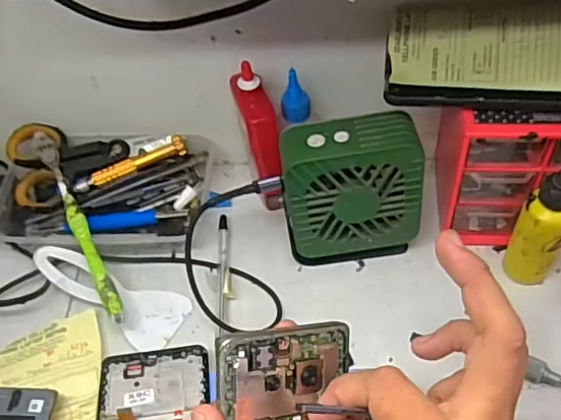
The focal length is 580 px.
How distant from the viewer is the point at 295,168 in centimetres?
39.0

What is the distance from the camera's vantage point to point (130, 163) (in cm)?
50.7

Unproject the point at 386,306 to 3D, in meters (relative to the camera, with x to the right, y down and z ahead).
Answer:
(0.082, 0.075, 0.434)

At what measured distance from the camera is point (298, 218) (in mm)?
421

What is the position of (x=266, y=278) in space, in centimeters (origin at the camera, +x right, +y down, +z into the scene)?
(-1.0, 5.6, 46.0)

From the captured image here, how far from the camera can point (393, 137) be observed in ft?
1.28

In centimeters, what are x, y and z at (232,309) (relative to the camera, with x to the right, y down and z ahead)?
(-3.6, 7.9, 44.6)

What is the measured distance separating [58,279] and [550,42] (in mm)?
385

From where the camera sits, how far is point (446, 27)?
40.6 cm

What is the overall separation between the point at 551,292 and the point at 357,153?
0.19 meters

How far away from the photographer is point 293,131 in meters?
0.41

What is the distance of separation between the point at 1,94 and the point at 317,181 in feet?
0.91

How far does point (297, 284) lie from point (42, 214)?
0.22 metres

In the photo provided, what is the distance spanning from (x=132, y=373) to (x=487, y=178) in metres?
0.29

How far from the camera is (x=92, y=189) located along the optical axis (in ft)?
1.64

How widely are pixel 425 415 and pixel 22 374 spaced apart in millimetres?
309

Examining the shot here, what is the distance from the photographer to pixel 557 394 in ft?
1.22

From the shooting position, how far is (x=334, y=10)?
1.454 feet
